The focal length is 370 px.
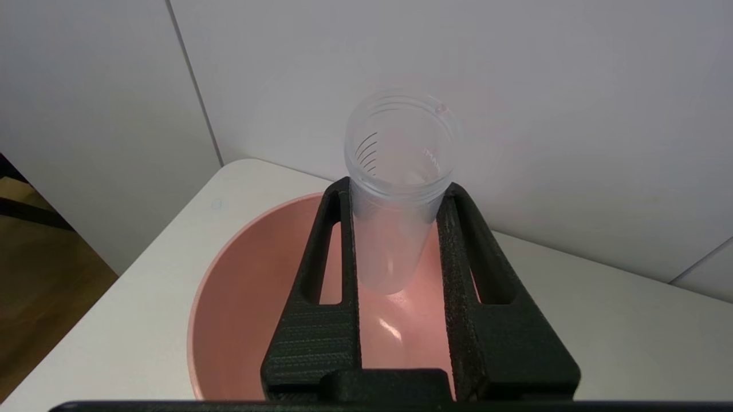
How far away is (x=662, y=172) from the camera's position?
22.7 centimetres

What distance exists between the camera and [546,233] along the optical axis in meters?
0.299

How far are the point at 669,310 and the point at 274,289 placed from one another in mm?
285

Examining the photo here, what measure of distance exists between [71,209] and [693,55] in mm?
788

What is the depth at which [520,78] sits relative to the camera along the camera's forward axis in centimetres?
21.5

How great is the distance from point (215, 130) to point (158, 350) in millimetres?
193

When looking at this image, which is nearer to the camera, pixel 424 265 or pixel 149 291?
pixel 424 265

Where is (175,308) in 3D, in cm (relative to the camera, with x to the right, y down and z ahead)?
(-13.3, 7.5, 26.1)

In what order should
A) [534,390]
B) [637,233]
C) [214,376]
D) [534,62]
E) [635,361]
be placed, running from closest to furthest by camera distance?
[534,390] → [214,376] → [534,62] → [635,361] → [637,233]

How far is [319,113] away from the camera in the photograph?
0.287 meters

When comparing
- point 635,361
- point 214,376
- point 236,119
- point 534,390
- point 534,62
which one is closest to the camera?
point 534,390

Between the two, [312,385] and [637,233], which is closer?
[312,385]

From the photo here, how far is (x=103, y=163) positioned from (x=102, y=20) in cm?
23.1

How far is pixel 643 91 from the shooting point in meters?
0.197

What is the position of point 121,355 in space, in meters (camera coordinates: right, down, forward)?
(-0.157, 0.099, 0.238)

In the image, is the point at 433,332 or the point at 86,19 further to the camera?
the point at 86,19

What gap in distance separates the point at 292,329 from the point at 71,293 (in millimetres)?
1391

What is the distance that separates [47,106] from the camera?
39.4 centimetres

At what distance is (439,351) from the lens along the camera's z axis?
0.217m

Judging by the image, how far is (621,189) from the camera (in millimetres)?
245

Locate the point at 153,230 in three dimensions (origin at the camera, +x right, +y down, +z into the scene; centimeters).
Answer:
(-32.1, 4.2, 56.4)

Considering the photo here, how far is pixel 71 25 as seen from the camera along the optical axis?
295 mm

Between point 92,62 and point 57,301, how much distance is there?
3.688ft
